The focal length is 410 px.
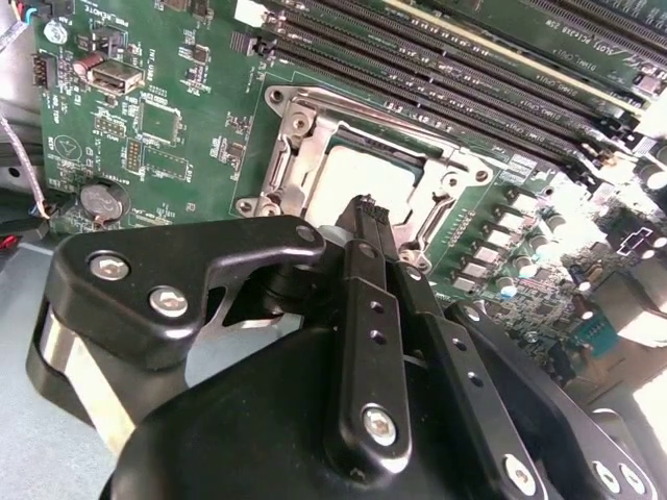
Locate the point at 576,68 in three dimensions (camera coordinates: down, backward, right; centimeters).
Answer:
(-6.7, -15.3, 9.1)

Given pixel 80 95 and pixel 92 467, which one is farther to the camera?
pixel 80 95

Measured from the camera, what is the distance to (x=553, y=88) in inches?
6.12

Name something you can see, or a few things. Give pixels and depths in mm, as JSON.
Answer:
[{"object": "cpu", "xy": [360, 168], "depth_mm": 175}, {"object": "cover", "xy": [297, 156], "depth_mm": 175}]

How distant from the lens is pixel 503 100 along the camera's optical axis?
0.159 metres

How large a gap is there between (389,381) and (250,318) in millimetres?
46

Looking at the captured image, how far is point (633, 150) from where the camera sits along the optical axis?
150 millimetres

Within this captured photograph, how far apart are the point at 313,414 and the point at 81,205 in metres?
0.191

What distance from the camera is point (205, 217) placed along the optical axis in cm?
20.6

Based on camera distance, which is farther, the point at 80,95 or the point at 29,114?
the point at 29,114

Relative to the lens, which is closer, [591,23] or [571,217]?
[591,23]

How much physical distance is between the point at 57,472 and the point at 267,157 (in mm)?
145

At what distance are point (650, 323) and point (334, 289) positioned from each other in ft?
0.543

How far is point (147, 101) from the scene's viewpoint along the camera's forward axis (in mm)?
173

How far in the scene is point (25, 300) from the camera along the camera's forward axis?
7.64 inches

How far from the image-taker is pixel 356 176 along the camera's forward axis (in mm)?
177

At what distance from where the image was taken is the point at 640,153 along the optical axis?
0.153 m

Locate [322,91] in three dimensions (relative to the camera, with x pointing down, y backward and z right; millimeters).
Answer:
(-62, -163, -4)
